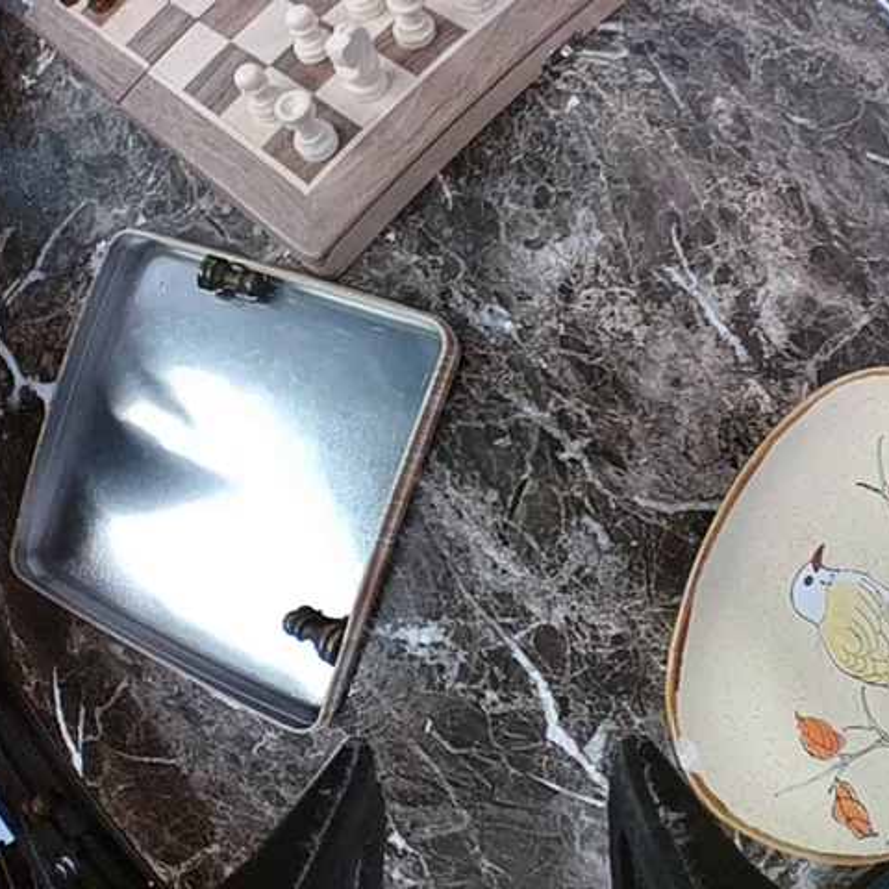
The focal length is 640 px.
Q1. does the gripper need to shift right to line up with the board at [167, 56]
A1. No

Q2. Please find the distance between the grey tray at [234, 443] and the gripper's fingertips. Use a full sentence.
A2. Measured at the fingertips, my distance to the grey tray at [234, 443] is 19 centimeters.

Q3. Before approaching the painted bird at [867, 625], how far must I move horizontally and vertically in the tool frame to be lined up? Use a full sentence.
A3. To center the painted bird at [867, 625] on the tool axis, the gripper moves 14 centimeters to the right and 7 centimeters down.

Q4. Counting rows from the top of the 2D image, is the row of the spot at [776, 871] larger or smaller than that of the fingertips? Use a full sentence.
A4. The row number is larger for the spot at [776, 871].

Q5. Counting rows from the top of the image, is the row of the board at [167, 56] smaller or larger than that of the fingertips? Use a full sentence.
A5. The row number is smaller for the board at [167, 56].

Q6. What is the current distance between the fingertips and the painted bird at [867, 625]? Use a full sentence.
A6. The Euclidean distance from the gripper fingertips to the painted bird at [867, 625] is 19 centimeters.

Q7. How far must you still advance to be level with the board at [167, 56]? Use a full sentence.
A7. The forward offset of the board at [167, 56] from the gripper's fingertips along the gripper's pointing direction is 22 centimeters.

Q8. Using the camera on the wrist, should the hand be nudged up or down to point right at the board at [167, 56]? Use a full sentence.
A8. To line up on the board at [167, 56], the camera view shows the gripper should go up.

